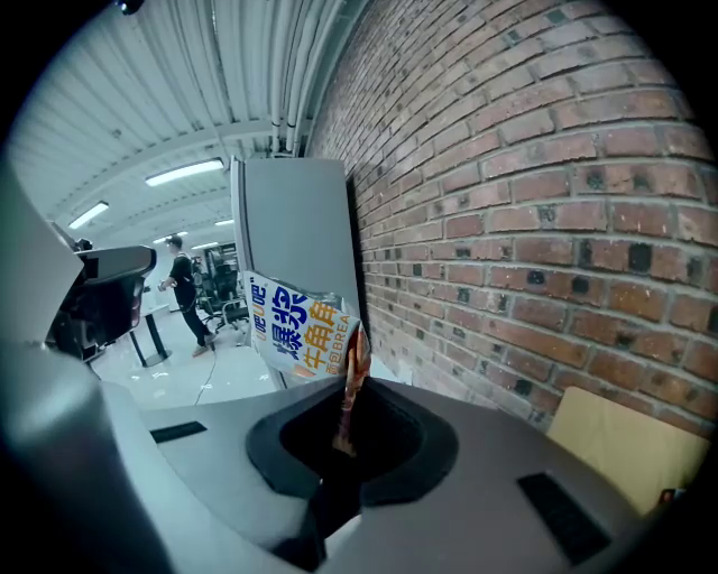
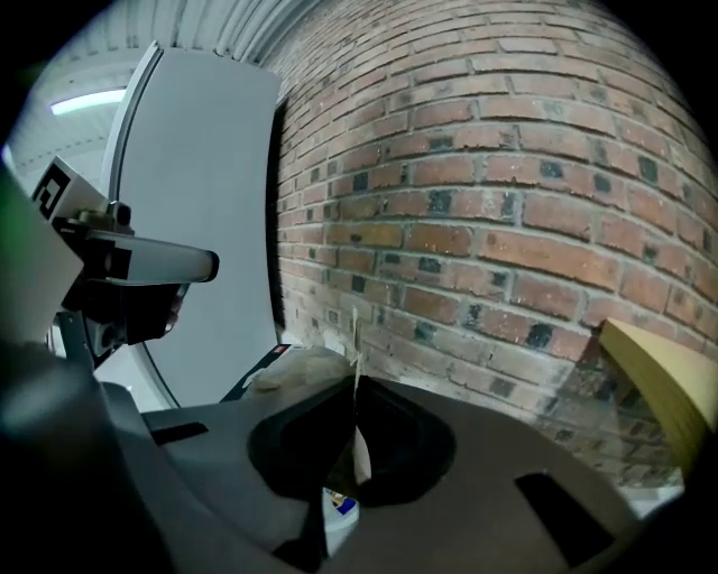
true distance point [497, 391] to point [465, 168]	39 cm.
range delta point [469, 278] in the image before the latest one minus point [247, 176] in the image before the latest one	-21 cm.
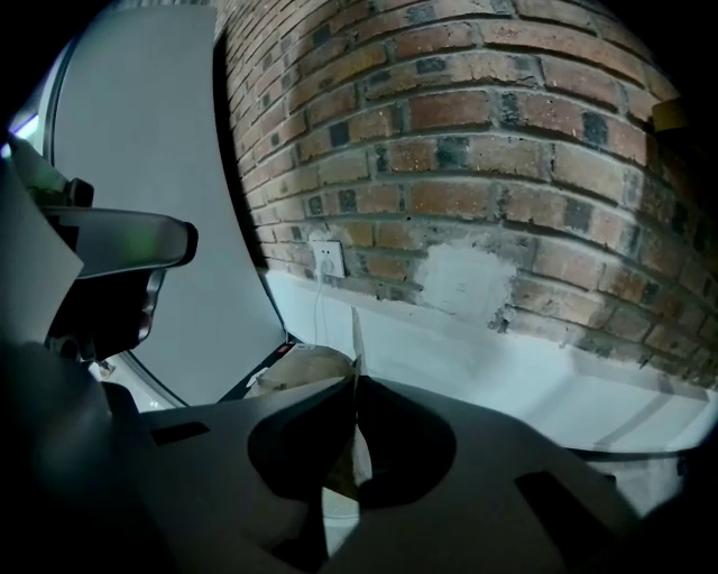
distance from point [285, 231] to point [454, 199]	43 cm.
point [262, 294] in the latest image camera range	61 cm.
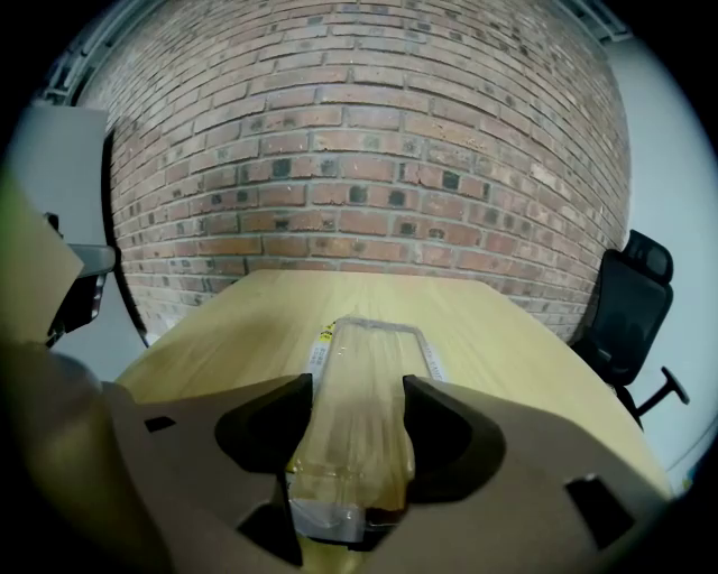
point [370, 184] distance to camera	33 cm.
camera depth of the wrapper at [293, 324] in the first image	12 cm.
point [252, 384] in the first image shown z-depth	133 cm.
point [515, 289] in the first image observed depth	28 cm.
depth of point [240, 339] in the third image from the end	59 cm.
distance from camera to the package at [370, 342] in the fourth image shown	16 cm.
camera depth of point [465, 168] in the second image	21 cm.
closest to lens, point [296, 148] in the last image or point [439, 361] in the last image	Point [439, 361] in the last image.
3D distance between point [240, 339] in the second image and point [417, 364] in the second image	65 cm.
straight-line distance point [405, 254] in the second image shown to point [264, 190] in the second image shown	57 cm.
